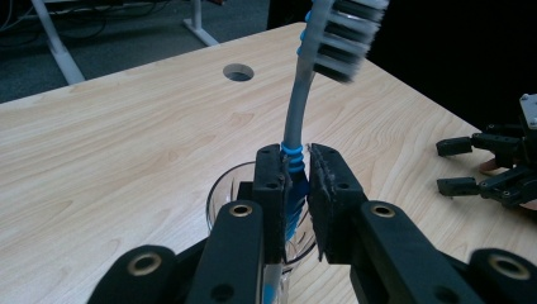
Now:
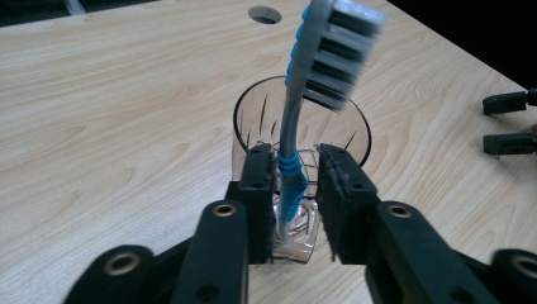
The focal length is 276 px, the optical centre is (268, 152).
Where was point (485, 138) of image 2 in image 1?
[438, 182]
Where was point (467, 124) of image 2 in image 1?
[425, 167]
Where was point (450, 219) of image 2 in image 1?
hidden
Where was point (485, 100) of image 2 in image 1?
[438, 144]
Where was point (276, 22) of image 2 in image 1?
[249, 78]
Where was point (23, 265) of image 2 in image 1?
out of view
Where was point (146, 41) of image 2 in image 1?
[128, 108]
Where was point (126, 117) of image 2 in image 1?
[111, 187]
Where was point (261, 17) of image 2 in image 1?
[235, 74]
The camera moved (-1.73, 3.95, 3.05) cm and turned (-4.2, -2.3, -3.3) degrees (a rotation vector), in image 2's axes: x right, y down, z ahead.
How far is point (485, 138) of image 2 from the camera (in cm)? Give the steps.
Match in image 1: (438, 182)
Lens distortion: small
With the camera's turn undone = (438, 182) rotated by (4.2, 2.3, 3.3) degrees = (451, 172)
Shift in x = 451 - 485 = -34 px
Pixels from centre = 451 - 268 = 183 px
Depth = (focal length * move right - pixels from centre * move ahead) / shift = (276 * (-1.73) - 183 * 3.05) / (-34) = (-477.48 - 558.15) / (-34) = -1035.63 / (-34) = 30.5 cm
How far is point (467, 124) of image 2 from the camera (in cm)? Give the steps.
Match in image 1: (425, 167)
Lens distortion: small
With the camera's turn undone = (425, 167) rotated by (4.2, 2.3, 3.3) degrees = (439, 156)
Shift in y = 156 - 124 = 32 px
Pixels from centre = 156 - 152 = 4 px
Depth = (focal length * move down - pixels from centre * move ahead) / shift = (276 * 3.95 - 4 * 3.05) / 32 = (1090.2 - 12.2) / 32 = 1078 / 32 = 33.7 cm
